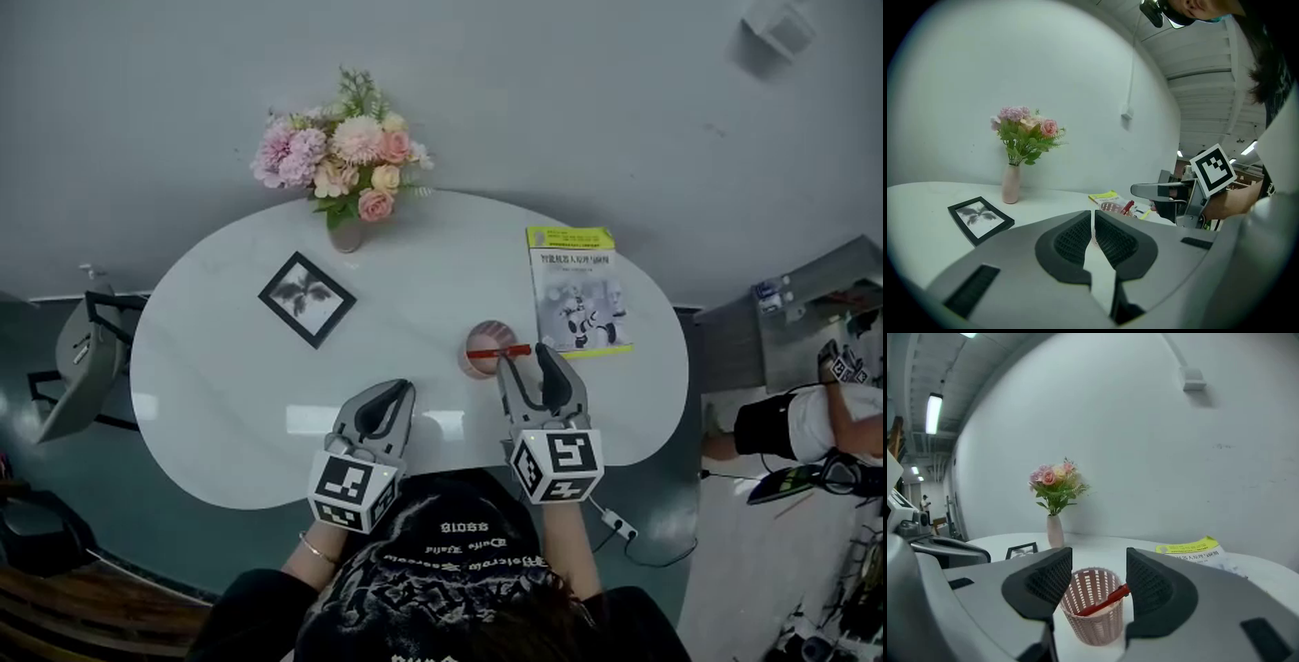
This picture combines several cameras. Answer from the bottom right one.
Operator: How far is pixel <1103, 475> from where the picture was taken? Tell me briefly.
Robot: About 46.7 cm from the camera.
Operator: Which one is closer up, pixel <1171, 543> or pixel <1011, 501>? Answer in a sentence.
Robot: Pixel <1171, 543> is the nearer one.
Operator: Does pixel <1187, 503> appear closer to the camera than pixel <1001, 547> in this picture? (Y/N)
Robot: Y
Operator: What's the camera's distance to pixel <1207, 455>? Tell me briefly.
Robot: Estimated at 30.7 cm.
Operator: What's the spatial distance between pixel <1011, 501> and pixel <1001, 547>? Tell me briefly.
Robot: Straight line: 36.4 cm.
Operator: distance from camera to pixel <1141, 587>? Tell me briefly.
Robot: Depth: 8.2 cm.
